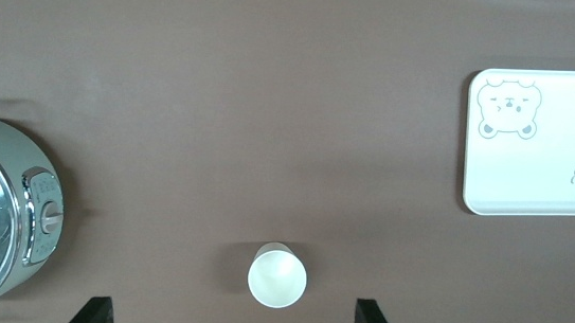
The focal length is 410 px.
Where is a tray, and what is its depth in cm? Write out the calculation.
Position in the image: (543, 181)
Endpoints: (528, 70), (528, 215)
Apparent size = 215 - 70 = 145 px
Actual size ≈ 22.2 cm
Depth = focal length × actual size / apparent size = 410 × 22.2 / 145 = 62.8 cm
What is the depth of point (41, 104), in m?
0.584
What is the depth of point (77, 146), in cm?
59.1
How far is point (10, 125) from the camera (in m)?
0.555
